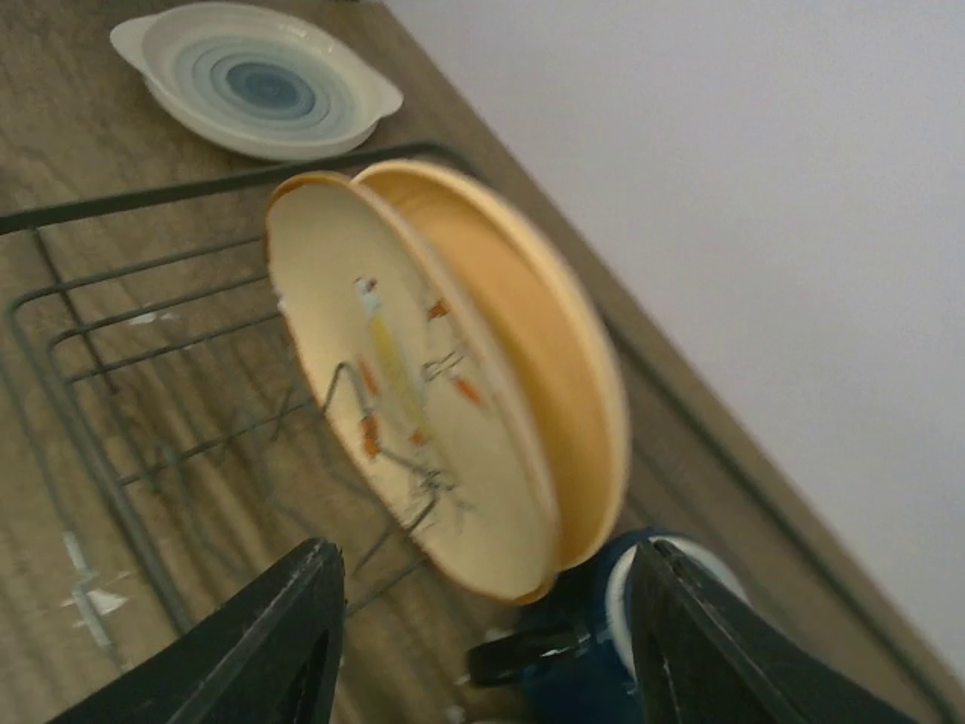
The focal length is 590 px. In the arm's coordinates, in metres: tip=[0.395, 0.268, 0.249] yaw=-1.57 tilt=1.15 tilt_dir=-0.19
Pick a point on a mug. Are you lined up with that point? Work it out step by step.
Mug: at (567, 655)
Where the gripper would land if lowered vertically: below the picture
Offset right in the picture ≈ 0.095 m
Offset up in the picture ≈ 0.025 m
Picture right, in the arm's axes = (cos(yaw), sin(yaw)) = (cos(-1.57), sin(-1.57)) = (0.001, -1.000)
Picture up, in the arm's axes = (-sin(yaw), cos(yaw)) = (1.000, 0.001)
Move = offset right × picture right + offset up × picture up = 0.095 × (0.001, -1.000) + 0.025 × (1.000, 0.001) = (0.025, -0.095) m
Target = tip + move = (0.395, 0.268) + (0.025, -0.095) = (0.420, 0.173) m
Length of the move = √(0.025² + (-0.095)²) = 0.098 m
Lined up (within 0.02 m)? 0.098 ≥ 0.02, so no
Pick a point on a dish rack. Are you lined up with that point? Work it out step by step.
Dish rack: at (159, 355)
Where the gripper would land if lowered vertically: below the picture
Offset right in the picture ≈ -0.113 m
Offset up in the picture ≈ 0.181 m
Picture right, in the arm's axes = (cos(yaw), sin(yaw)) = (cos(-1.57), sin(-1.57)) = (0.001, -1.000)
Picture up, in the arm's axes = (-sin(yaw), cos(yaw)) = (1.000, 0.001)
Move = offset right × picture right + offset up × picture up = -0.113 × (0.001, -1.000) + 0.181 × (1.000, 0.001) = (0.181, 0.113) m
Target = tip + move = (0.395, 0.268) + (0.181, 0.113) = (0.576, 0.381) m
Length of the move = √(0.181² + 0.113²) = 0.213 m
Lined up (within 0.02 m)? 0.213 ≥ 0.02, so no
